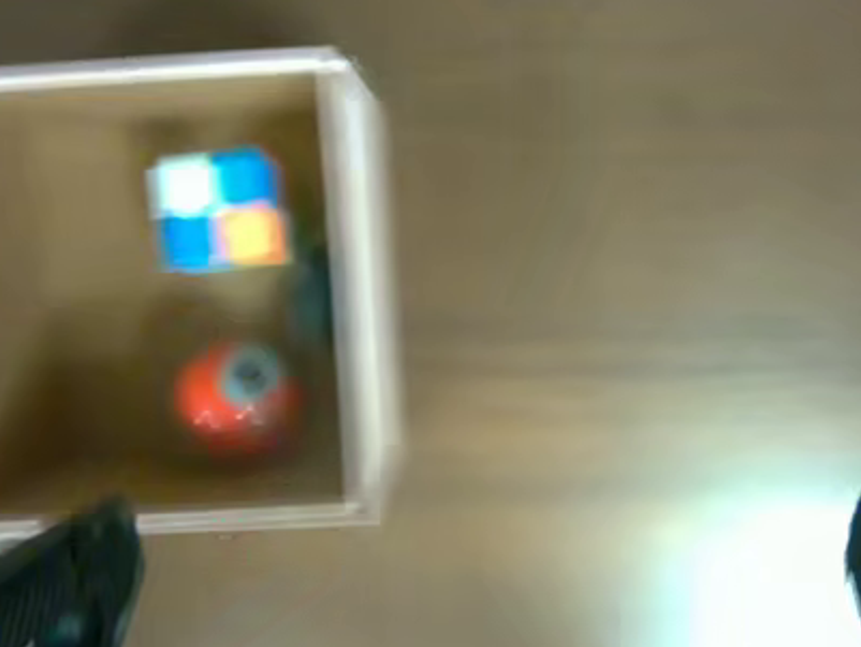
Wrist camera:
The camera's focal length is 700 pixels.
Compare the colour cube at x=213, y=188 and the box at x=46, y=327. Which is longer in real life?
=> the box
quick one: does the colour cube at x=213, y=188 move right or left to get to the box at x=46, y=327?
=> left
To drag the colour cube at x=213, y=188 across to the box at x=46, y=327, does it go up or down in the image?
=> down
